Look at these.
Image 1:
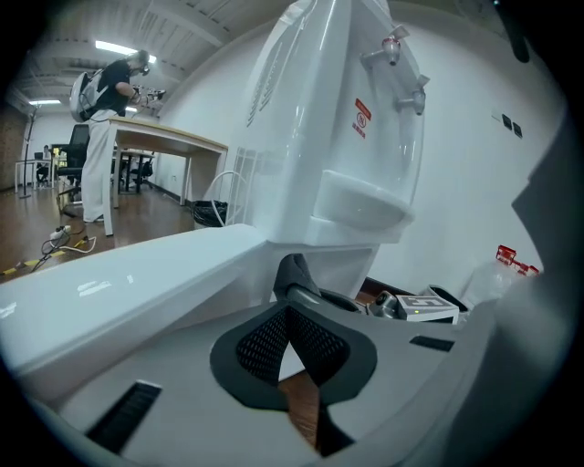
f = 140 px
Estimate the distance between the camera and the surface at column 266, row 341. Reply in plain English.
I'd say 2.9 in.
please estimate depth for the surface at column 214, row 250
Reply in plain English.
Depth: 2.8 in.
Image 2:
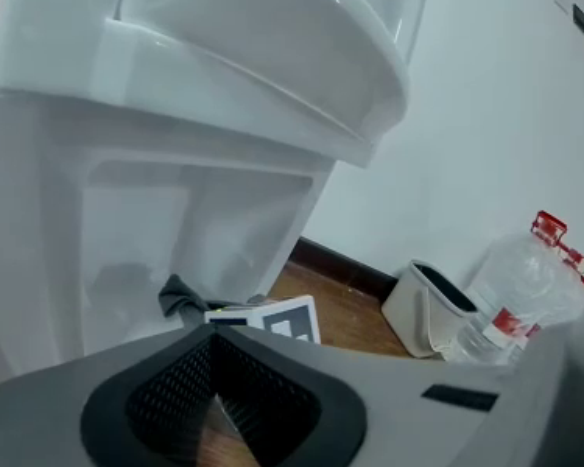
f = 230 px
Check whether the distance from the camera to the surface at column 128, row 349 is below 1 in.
no
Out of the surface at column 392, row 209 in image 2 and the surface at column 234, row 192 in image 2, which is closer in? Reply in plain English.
It's the surface at column 234, row 192 in image 2.
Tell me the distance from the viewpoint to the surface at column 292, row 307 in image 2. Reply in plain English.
Estimated at 8.0 in.
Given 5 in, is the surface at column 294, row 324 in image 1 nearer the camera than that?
yes
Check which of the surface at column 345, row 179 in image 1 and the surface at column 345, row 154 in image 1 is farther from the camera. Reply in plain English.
It's the surface at column 345, row 154 in image 1.
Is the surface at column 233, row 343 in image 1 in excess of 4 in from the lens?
no
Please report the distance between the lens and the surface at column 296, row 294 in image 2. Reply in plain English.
Depth: 27.4 in.
